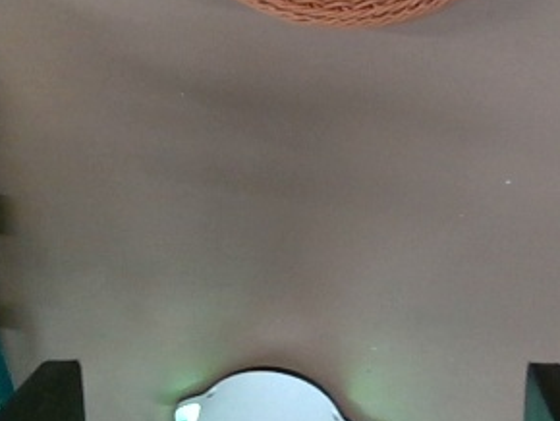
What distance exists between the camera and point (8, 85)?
63.1 centimetres

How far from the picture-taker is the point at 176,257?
69.7cm

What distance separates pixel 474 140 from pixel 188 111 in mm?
232

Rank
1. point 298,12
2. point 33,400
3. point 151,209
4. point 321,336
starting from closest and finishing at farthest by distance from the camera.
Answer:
point 33,400
point 298,12
point 151,209
point 321,336

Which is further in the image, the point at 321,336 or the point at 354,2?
the point at 321,336

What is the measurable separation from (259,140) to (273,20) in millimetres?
103

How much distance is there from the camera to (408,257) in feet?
2.155

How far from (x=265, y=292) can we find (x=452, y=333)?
176 millimetres

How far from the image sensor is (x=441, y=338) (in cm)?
69.7

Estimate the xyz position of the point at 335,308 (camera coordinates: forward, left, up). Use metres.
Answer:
(0.698, -0.052, -0.088)

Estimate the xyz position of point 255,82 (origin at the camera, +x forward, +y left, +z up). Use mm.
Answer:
(593, 18, 102)

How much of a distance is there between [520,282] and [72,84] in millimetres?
415

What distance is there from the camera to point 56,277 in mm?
730

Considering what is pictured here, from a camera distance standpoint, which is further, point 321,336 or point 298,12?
point 321,336

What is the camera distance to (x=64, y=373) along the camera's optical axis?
0.150 m

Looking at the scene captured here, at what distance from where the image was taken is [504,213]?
618 millimetres

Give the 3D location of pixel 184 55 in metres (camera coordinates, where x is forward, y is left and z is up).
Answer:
(0.591, 0.074, 0.122)

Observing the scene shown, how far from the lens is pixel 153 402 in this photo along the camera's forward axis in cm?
79.7

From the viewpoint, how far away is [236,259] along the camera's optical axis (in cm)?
68.8

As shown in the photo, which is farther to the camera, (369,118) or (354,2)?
(369,118)

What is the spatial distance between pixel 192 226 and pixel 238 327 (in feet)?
0.378

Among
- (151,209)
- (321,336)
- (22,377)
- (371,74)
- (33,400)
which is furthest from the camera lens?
(22,377)
